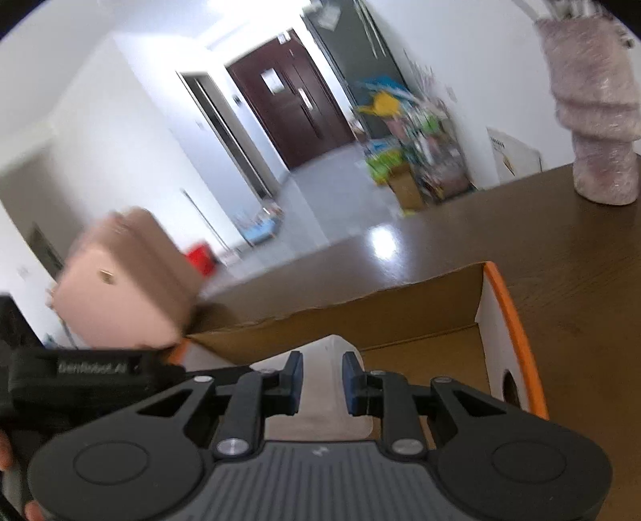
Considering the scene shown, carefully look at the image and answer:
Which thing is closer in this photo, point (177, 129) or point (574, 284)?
point (574, 284)

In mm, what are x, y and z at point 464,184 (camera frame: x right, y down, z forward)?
(937, -694, 1719)

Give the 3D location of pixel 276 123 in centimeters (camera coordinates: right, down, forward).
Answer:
(-69.5, -252.0, 399.4)

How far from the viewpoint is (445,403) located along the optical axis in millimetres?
73

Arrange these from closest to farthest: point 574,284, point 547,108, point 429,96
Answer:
point 574,284 < point 547,108 < point 429,96

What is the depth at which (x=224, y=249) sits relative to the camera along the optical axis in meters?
2.91

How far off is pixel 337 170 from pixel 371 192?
118.7 centimetres

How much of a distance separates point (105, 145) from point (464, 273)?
129.26 inches

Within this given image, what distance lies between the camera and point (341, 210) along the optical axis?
2.58 m

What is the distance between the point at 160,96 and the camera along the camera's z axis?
205.1cm

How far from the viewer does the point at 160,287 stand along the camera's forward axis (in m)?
0.43

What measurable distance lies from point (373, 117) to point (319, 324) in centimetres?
269.4

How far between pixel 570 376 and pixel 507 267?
0.14 meters

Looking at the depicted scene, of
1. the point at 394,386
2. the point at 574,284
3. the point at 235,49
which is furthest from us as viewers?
the point at 235,49

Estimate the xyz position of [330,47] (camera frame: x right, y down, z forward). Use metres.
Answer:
(0.072, -2.158, 2.011)

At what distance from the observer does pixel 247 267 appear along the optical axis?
2.64 metres

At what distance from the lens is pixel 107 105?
6.104ft

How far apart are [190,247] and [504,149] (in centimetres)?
286.6

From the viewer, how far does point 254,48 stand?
10.506ft

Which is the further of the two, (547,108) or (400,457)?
(547,108)

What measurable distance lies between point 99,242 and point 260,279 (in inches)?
10.96

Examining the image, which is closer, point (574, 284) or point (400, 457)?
point (400, 457)

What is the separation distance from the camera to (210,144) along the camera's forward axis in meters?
2.70
